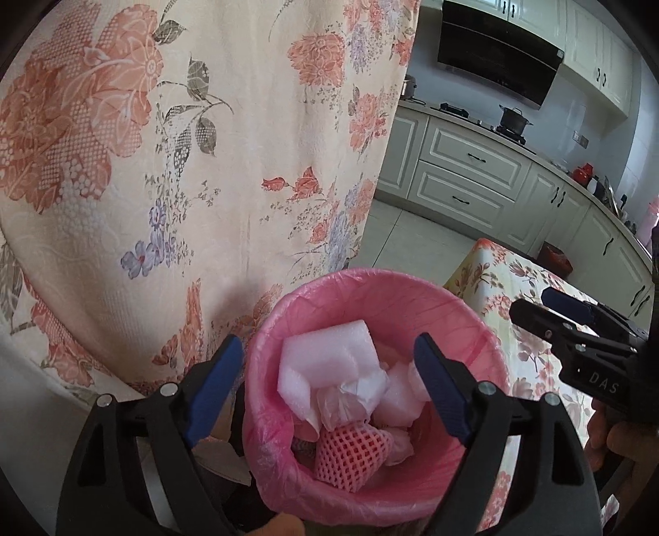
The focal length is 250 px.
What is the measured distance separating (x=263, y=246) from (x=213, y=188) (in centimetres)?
11.6

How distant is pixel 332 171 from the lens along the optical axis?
33.2 cm

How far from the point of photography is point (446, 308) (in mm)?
258

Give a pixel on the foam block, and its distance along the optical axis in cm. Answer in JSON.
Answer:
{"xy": [325, 355], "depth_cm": 21.5}

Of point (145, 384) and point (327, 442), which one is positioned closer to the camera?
point (145, 384)

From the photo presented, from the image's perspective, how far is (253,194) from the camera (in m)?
0.233

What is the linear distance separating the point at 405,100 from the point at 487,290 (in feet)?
5.074

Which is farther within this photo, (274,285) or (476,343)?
(274,285)

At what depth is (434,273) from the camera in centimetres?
133.3

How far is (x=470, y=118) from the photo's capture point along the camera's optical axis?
1313mm

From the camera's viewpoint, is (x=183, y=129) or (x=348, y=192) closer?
(x=183, y=129)

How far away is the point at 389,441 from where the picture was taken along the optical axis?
23.2cm

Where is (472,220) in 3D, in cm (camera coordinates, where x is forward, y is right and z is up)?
(155.9, 101.6, 35.7)

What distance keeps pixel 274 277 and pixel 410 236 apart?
1.377 m

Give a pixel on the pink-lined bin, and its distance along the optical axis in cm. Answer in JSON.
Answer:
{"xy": [264, 396], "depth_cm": 16.9}

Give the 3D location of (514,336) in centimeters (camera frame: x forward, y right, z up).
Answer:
(31.0, 29.2, -10.1)

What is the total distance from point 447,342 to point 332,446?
180 millimetres

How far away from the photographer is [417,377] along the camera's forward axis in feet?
0.862

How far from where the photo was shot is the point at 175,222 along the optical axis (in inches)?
5.68
